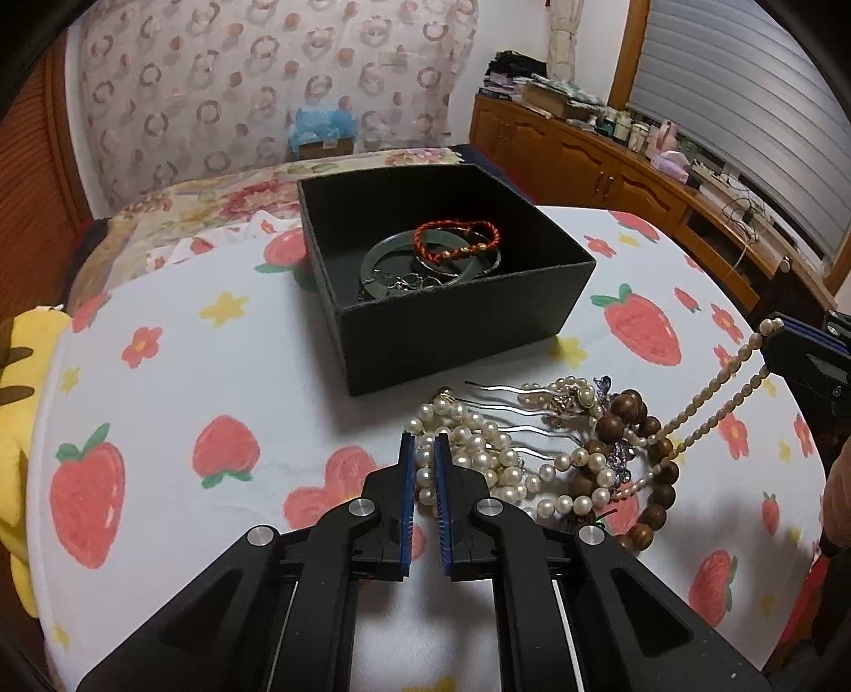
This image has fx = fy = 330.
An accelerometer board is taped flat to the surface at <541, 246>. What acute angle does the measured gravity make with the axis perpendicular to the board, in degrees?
87
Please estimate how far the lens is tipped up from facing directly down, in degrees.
39
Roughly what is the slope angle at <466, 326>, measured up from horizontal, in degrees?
90
